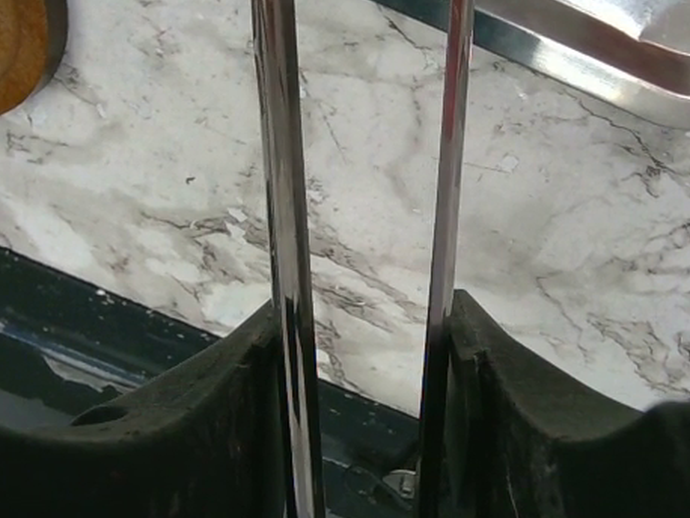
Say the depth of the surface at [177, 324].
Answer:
32.0 cm
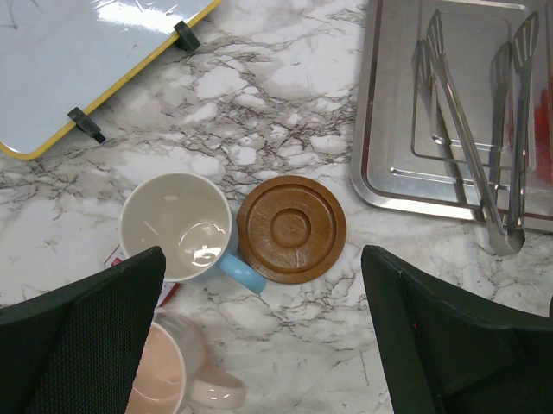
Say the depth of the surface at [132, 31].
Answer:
35.8 cm
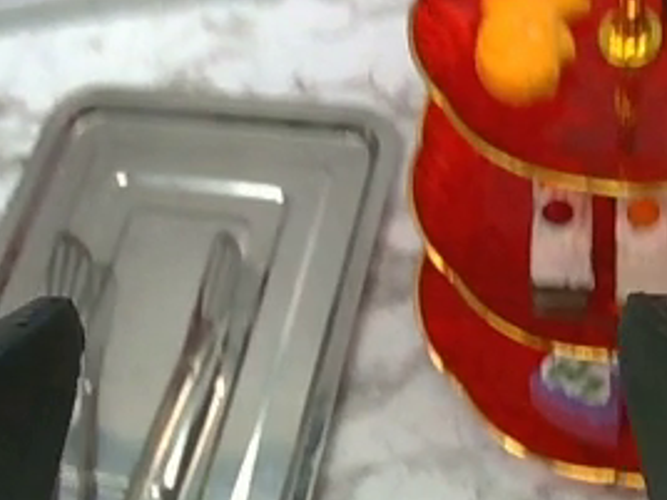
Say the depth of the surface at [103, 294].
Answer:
63.2 cm
